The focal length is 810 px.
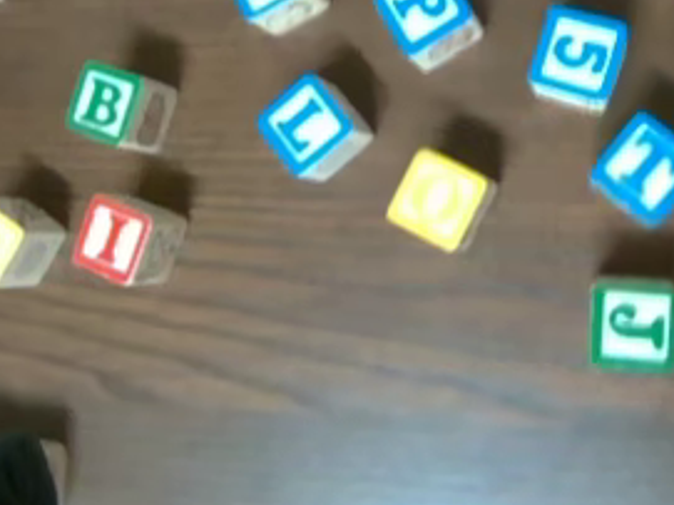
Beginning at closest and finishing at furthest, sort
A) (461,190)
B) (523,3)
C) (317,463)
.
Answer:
(461,190) < (523,3) < (317,463)

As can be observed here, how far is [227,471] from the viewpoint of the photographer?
1.190 feet

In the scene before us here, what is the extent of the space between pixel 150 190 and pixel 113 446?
11.5cm

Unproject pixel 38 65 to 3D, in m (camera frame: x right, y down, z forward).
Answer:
(-0.139, -0.089, 0.391)

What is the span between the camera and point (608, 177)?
0.279 metres

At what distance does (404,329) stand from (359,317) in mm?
20

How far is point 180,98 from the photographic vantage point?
367mm

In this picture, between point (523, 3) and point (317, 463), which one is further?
point (317, 463)

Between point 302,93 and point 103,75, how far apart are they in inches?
3.49

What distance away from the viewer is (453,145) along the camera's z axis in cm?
32.8

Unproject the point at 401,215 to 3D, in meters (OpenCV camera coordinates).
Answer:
(0.025, -0.014, 0.305)

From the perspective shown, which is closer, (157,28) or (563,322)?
(563,322)

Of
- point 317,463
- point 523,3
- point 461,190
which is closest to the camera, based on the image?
point 461,190

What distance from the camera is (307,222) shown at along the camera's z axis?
0.349 meters

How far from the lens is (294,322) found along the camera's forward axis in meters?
0.351

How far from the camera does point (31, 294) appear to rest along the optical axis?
0.393 meters

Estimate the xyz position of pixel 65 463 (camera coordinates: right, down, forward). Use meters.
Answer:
(-0.120, 0.094, 0.388)

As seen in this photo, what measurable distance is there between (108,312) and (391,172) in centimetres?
14.5

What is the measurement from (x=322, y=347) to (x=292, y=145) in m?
0.087

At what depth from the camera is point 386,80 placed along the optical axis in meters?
0.336

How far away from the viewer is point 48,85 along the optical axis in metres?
0.389

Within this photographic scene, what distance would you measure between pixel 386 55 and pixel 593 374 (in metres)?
0.155

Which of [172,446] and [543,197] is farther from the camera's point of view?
[172,446]
